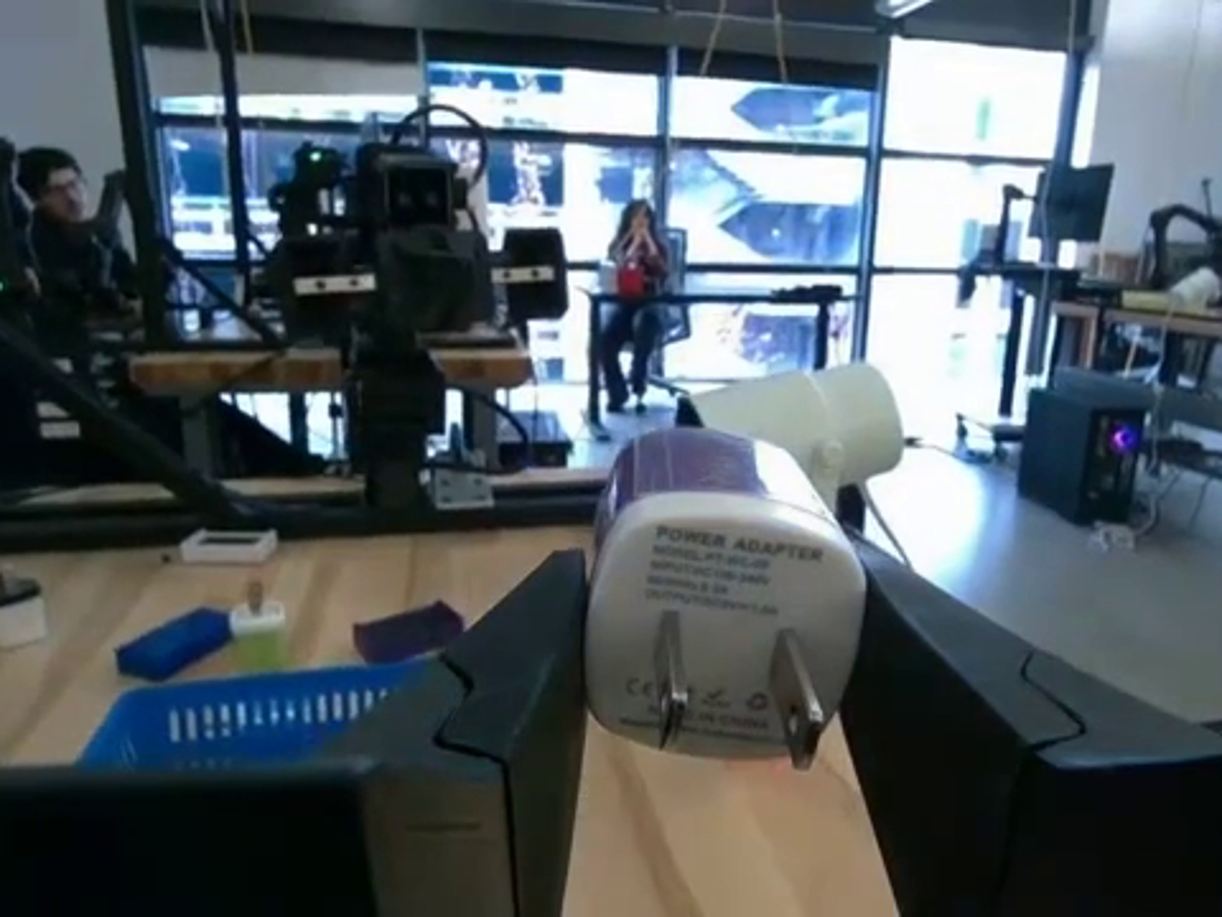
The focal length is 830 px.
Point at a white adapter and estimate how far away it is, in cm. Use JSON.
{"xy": [726, 612], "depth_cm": 9.0}
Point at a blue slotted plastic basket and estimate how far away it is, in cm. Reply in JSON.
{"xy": [227, 722], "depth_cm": 37.9}
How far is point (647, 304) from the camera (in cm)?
398.2
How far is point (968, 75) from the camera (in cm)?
425.1
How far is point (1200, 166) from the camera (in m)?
3.659
